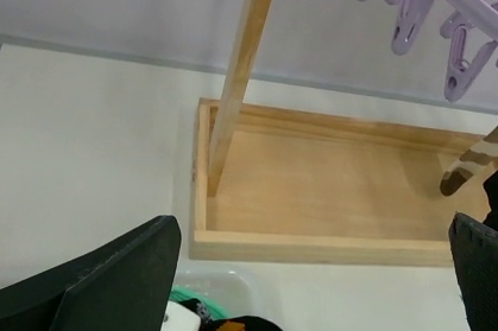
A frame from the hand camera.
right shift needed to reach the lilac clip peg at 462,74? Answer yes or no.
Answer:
yes
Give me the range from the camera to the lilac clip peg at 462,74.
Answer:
approximately 37.8 cm
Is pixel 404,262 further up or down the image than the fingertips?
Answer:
down
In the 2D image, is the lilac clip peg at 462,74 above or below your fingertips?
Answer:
above
